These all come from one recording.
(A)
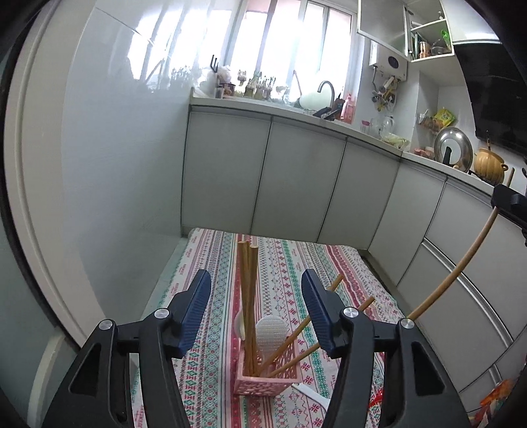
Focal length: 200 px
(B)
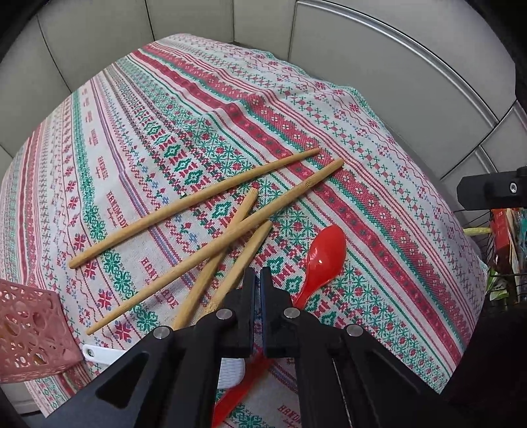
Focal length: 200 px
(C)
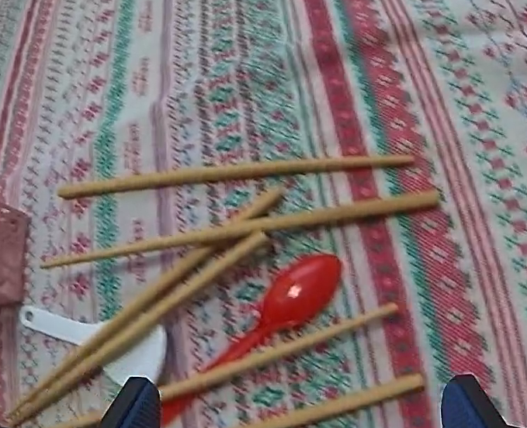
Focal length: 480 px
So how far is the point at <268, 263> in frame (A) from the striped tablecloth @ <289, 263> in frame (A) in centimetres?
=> 6.6
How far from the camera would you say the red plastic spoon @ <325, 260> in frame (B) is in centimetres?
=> 12.6
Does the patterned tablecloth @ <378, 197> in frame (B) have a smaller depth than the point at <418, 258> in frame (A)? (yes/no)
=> yes
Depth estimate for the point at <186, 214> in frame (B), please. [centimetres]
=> 14.1
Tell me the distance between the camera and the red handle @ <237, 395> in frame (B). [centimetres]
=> 9.8
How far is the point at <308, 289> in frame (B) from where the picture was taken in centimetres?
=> 12.5
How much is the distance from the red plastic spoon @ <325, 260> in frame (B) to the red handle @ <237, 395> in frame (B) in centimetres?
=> 11.1
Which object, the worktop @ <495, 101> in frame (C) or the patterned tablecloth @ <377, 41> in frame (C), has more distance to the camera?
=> patterned tablecloth
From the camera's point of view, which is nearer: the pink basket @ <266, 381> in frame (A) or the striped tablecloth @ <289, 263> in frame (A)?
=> pink basket
